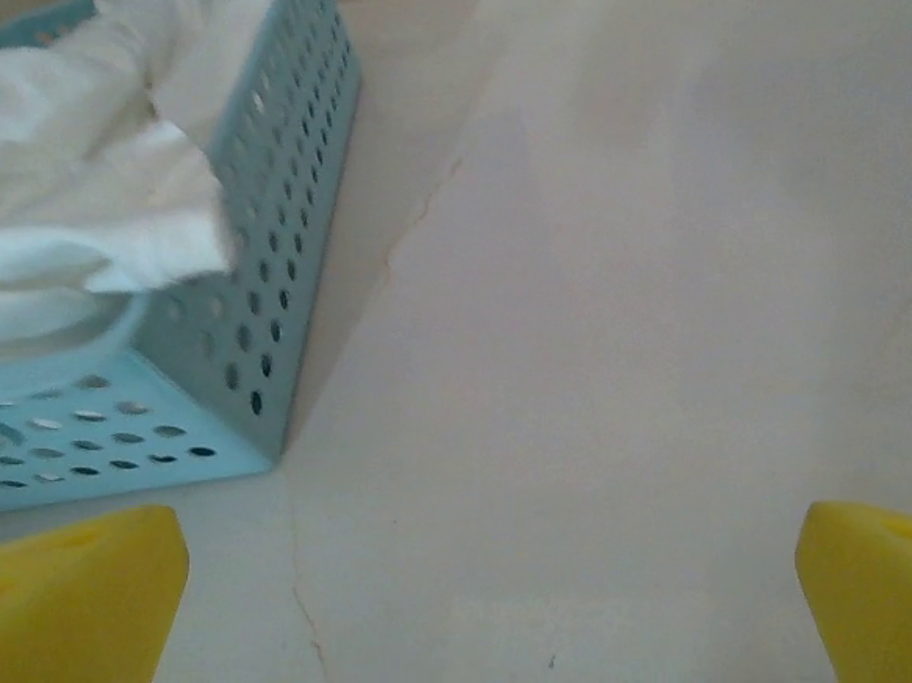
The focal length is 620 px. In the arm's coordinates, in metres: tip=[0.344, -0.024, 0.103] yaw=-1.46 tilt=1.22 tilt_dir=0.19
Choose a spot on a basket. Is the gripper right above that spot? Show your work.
Basket: pixel (177, 397)
Spot straight below the gripper: (560, 666)
Error right in the image ~ -0.089 m
Error up in the image ~ 0.056 m
Image right, in the arm's axes = (cos(yaw), sin(yaw)) = (cos(-1.46), sin(-1.46)) = (0.111, -0.994)
Image up, in the arm's axes = (-sin(yaw), cos(yaw)) = (0.994, 0.111)
Move = error right * image right + error up * image up = -0.089 * (0.111, -0.994) + 0.056 * (0.994, 0.111) = (0.046, 0.095) m
Target = tip + move = (0.344, -0.024) + (0.046, 0.095) = (0.390, 0.071) m
Length of the move = sqrt(0.046**2 + 0.095**2) = 0.106 m
Lined up (within 0.02 m)? 0.106 >= 0.02, so no
